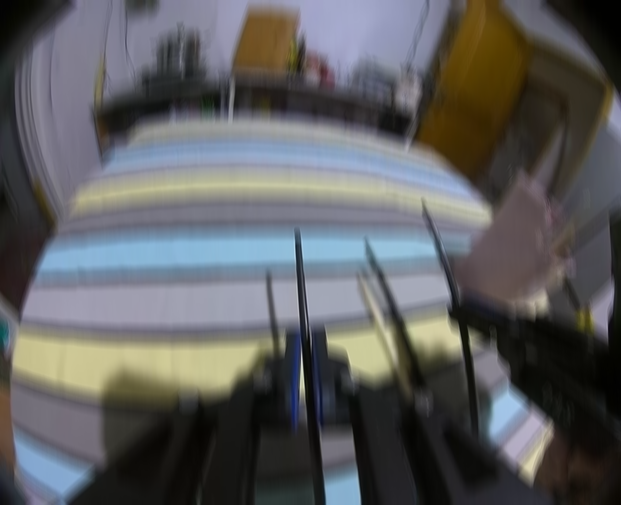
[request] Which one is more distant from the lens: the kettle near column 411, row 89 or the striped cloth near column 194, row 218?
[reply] The kettle.
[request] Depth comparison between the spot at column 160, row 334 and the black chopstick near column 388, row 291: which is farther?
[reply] The black chopstick near column 388, row 291.
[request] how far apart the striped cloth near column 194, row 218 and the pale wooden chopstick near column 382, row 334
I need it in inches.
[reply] 8 inches.
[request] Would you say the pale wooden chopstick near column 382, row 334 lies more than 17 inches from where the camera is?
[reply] No.
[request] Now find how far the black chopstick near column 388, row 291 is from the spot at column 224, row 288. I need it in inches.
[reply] 6 inches.
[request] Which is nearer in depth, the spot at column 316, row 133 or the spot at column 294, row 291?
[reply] The spot at column 294, row 291.
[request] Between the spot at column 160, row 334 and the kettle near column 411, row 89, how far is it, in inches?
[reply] 56 inches.
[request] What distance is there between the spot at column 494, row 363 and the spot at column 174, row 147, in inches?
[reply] 20 inches.
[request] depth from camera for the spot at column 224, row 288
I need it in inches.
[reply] 7 inches.
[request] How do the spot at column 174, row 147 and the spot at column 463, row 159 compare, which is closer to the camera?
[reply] The spot at column 174, row 147.
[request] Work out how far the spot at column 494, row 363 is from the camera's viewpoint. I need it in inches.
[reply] 7 inches.
